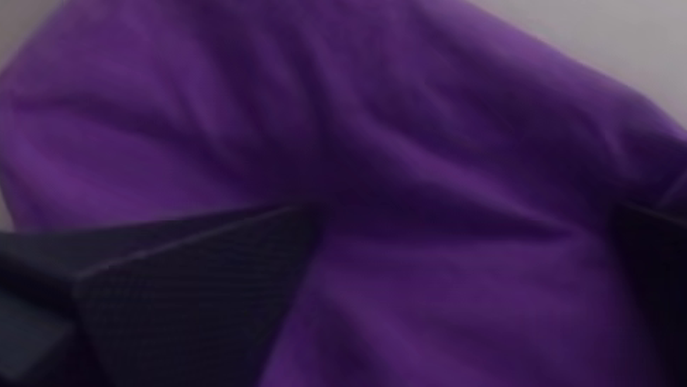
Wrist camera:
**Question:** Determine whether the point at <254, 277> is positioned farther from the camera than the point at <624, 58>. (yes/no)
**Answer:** no

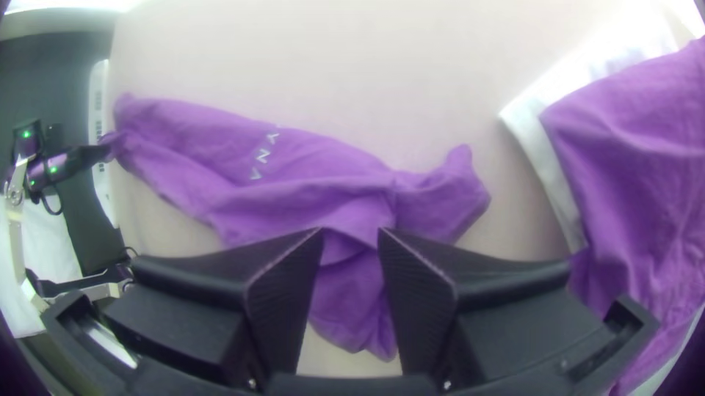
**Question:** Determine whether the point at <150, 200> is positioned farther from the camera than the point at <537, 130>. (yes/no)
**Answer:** yes

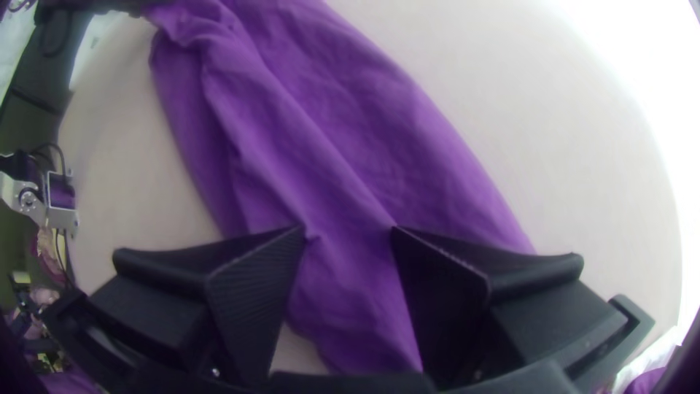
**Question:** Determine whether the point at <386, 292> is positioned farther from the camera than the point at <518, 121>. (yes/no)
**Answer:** no

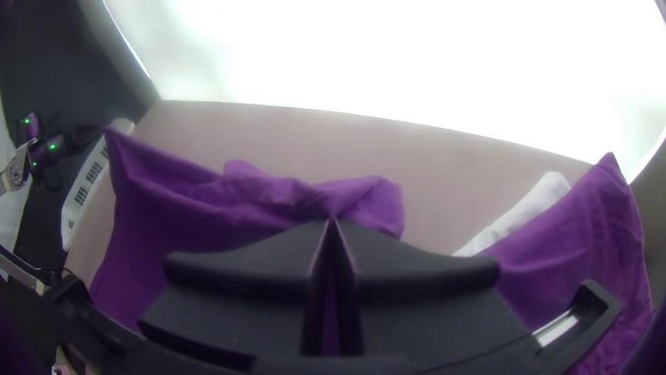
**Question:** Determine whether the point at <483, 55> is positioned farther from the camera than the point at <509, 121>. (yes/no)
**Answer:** no

